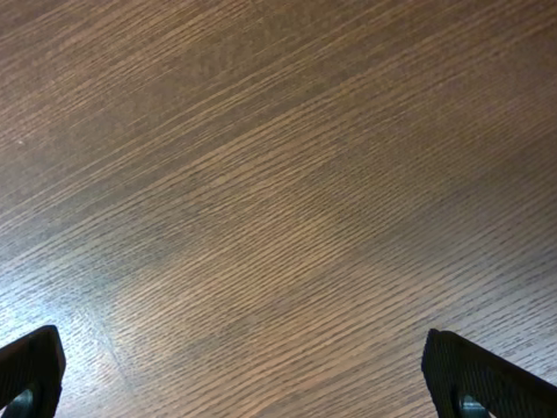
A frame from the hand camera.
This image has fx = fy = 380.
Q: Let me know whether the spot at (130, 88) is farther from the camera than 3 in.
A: yes
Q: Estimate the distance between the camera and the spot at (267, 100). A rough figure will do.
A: 8 in
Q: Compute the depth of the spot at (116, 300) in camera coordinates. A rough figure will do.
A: 8 in
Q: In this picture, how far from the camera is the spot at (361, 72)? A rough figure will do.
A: 8 in
